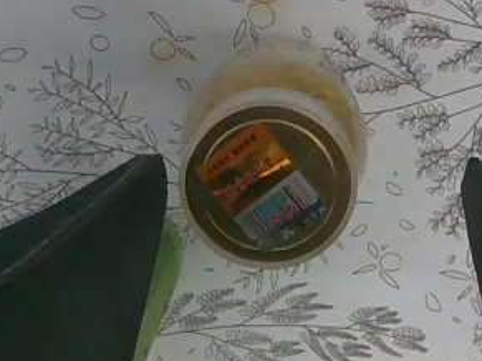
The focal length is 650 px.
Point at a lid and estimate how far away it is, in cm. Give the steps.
Location: (269, 178)
Edge pixels: (181, 184), (353, 184)
Apparent size = 353 - 181 = 172 px
Actual size ≈ 3.8 cm
Depth = focal length · actual size / apparent size = 650 · 3.8 / 172 = 14.4 cm
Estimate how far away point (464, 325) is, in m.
0.25
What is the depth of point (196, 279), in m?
0.25
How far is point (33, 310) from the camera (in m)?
0.09
